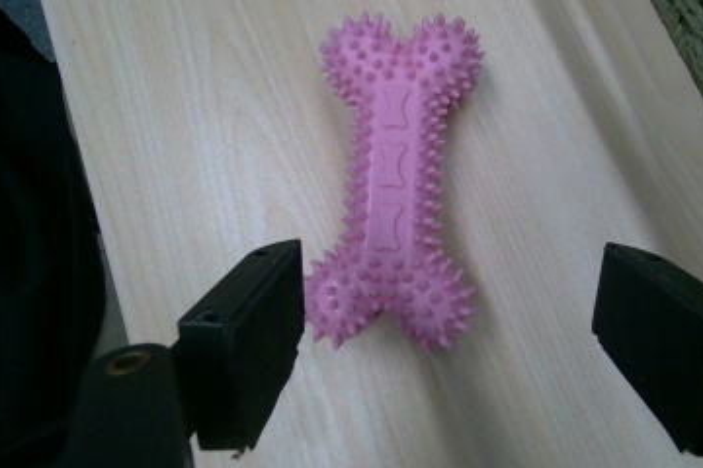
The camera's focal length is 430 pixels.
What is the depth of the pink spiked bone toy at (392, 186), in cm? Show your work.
Physical span ~ 9.3 cm
Endpoints: (388, 308), (397, 41)
Span in the image = sqrt((397 - 388)**2 + (308 - 41)**2) = 267 px
Distance = focal length * physical span / span in the image = 430 * 9.3 / 267 = 15.0 cm
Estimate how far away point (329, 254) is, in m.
0.140
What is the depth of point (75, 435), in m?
0.050
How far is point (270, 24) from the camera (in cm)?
18.1
